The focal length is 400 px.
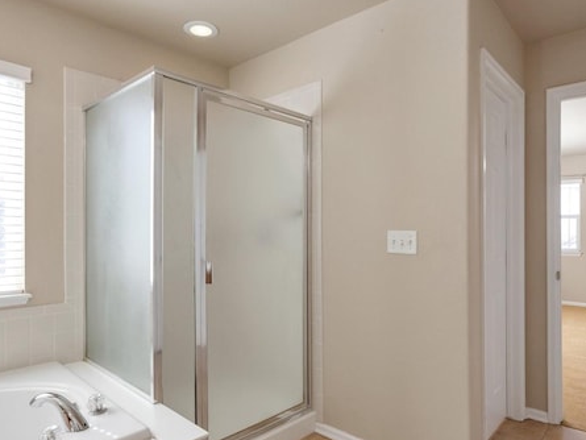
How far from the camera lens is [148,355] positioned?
1827 mm

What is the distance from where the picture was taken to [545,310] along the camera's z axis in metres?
2.59

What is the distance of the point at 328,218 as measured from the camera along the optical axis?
2475 mm

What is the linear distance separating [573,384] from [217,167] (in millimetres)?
3290

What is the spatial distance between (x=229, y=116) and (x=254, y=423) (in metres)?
1.68

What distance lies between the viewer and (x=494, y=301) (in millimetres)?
2456

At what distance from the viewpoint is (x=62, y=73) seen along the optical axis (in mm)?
2292

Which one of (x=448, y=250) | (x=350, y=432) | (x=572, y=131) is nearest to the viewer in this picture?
(x=448, y=250)

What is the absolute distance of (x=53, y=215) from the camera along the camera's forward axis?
2.24 metres

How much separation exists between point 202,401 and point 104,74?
1.97m

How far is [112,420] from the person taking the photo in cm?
155

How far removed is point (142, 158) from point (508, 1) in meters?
2.13

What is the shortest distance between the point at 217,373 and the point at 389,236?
1152 mm

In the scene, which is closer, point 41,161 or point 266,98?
point 41,161

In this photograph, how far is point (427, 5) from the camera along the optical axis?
6.70ft

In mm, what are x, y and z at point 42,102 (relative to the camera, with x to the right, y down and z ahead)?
(-1356, -639, 2211)

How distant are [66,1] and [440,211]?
90.4 inches

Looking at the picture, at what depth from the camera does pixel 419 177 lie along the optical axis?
2.05 m

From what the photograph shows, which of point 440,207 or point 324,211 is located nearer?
point 440,207

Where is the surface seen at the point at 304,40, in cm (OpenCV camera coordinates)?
(8, -118, 264)

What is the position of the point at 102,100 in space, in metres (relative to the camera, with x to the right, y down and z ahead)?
(-1.04, -0.65, 2.21)

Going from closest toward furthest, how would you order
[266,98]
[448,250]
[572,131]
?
[448,250] < [266,98] < [572,131]
